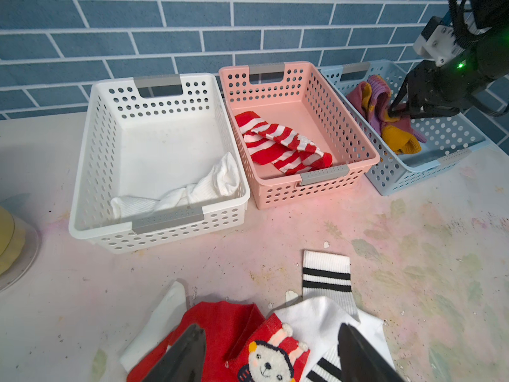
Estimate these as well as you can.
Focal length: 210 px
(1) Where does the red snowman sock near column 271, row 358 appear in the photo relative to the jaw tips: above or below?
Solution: Below.
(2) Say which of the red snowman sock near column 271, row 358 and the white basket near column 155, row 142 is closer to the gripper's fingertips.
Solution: The red snowman sock.
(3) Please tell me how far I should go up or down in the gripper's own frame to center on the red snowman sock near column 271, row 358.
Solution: 16.1 cm down.
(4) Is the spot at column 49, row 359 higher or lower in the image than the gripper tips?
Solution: Lower.
